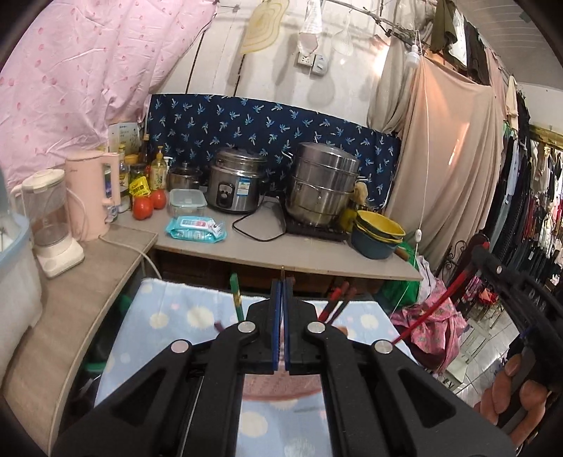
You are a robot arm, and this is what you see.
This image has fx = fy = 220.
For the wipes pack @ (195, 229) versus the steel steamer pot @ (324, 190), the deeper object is the steel steamer pot.
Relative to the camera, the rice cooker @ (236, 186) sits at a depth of 85.0 centimeters.
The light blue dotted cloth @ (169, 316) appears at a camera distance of 38.9 centimeters.
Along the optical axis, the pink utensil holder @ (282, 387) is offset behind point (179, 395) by 22.9 centimeters.
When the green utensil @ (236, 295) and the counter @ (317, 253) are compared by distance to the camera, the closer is the green utensil.
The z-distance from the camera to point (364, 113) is 114.0 centimeters.
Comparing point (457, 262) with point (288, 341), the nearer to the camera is point (288, 341).
